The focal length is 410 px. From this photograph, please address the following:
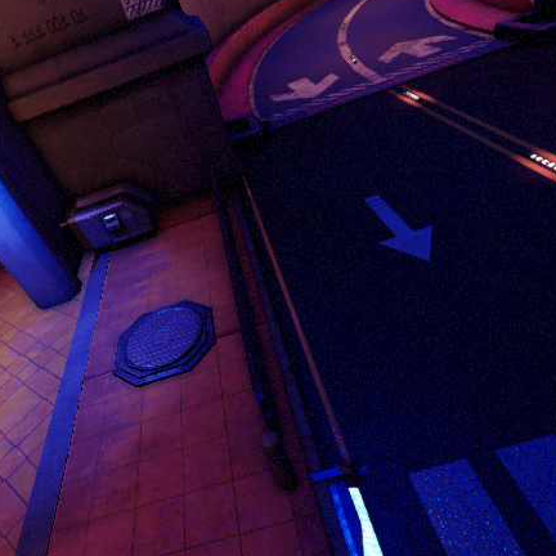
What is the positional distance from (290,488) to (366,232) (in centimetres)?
596

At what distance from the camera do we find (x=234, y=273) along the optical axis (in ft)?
22.4

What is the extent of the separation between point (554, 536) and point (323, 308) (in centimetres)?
452

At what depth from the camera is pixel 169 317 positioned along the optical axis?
8166mm

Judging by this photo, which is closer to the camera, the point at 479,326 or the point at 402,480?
the point at 402,480

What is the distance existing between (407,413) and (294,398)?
159 cm

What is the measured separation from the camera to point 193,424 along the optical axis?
6119 mm

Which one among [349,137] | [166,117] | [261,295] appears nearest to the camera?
[261,295]

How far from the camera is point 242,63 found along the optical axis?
26322 mm

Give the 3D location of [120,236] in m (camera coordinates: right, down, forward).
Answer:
(-4.30, -1.11, 10.94)

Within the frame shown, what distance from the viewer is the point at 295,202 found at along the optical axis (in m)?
11.2

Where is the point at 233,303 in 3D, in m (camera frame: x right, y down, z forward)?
(-0.92, 0.53, 8.22)

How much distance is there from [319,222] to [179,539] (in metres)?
7.41

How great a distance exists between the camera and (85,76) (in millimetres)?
10106

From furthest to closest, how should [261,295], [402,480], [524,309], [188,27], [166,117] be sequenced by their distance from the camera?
[166,117] → [188,27] → [261,295] → [524,309] → [402,480]

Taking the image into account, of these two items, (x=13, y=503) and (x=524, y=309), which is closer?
(x=13, y=503)

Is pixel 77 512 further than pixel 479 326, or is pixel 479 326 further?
pixel 479 326

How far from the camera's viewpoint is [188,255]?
10.1 metres

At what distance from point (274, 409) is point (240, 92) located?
1898 centimetres

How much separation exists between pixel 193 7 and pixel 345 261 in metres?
20.7

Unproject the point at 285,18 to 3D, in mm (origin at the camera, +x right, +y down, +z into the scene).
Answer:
(357, -20722, 35267)

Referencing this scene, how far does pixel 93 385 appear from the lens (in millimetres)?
7271

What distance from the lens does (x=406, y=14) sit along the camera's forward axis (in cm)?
2485
